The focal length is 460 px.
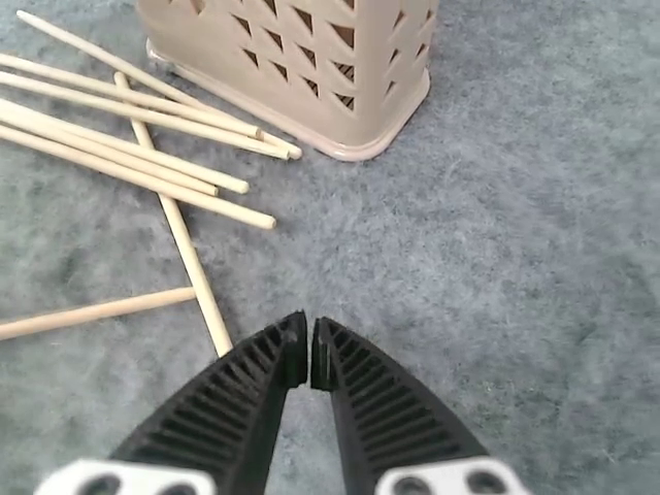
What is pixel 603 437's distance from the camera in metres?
0.156

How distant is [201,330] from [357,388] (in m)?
0.092

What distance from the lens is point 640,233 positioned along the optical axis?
0.624ft

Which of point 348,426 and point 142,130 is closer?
point 348,426

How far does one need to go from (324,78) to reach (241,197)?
60 mm

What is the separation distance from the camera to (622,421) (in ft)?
0.520

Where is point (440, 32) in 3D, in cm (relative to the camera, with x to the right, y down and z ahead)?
(5.4, -11.5, 24.9)

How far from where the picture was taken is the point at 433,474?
2.93 inches

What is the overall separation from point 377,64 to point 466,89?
7.8cm

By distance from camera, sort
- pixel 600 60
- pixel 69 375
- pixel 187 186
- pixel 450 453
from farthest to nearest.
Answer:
pixel 600 60
pixel 187 186
pixel 69 375
pixel 450 453

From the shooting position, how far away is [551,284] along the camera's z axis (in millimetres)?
181

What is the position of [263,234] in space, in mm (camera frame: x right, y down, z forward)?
(-32, -6, 192)

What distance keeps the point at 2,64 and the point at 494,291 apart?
0.880ft

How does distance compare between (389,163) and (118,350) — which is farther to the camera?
(389,163)

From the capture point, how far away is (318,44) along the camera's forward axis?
0.540ft

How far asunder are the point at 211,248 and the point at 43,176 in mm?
87

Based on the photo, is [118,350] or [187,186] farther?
[187,186]

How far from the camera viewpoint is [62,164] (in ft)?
0.686

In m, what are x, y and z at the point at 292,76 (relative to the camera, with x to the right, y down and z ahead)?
(-0.019, -0.069, 0.188)

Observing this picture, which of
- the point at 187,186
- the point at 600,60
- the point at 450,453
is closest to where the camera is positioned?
the point at 450,453

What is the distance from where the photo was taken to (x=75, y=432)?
158 millimetres

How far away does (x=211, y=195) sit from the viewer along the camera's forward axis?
0.195m

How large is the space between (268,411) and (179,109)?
0.165 m
